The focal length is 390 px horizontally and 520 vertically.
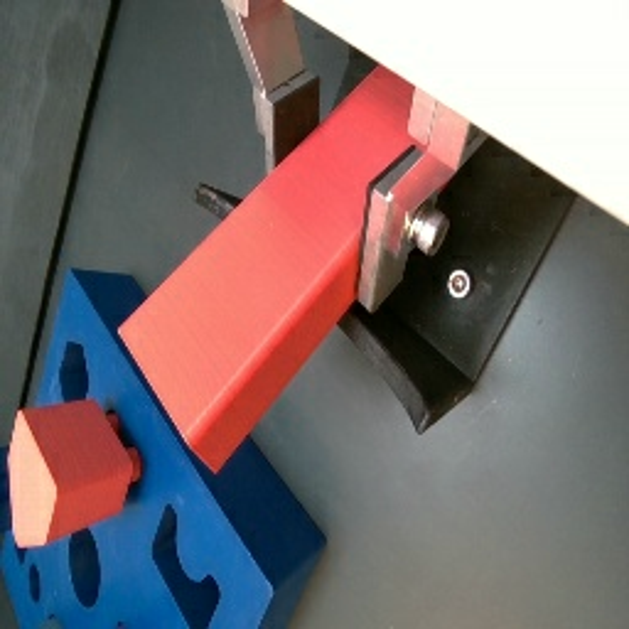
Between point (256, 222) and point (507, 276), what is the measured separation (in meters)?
0.107

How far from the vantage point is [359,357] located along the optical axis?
208 mm

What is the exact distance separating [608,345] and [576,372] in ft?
0.044

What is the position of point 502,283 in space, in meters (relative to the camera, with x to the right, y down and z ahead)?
(0.083, -0.011, 0.163)

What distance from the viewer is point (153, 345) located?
0.118 meters

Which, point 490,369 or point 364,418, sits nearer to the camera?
point 490,369

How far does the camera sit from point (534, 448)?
162 millimetres

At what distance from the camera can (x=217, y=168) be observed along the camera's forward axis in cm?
26.8

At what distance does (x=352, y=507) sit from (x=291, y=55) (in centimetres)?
16.7

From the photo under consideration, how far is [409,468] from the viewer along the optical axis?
0.192 meters

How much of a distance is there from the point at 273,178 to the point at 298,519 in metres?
0.144

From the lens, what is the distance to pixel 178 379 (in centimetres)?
11.3

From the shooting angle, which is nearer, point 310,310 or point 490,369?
point 310,310

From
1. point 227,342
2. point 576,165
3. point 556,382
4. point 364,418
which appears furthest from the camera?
point 364,418

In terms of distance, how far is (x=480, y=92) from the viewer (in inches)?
2.66

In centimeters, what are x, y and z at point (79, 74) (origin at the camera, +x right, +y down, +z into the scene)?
(-20.4, -16.3, 34.2)

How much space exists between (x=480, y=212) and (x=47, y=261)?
405mm

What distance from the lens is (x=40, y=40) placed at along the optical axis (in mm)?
329

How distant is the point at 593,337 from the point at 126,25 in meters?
0.379

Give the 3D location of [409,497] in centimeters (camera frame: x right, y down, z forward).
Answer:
(5.1, 6.8, 19.2)

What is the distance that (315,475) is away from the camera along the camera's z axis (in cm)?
22.2

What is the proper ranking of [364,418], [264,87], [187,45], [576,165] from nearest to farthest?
[576,165] < [264,87] < [364,418] < [187,45]

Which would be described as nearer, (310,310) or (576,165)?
(576,165)
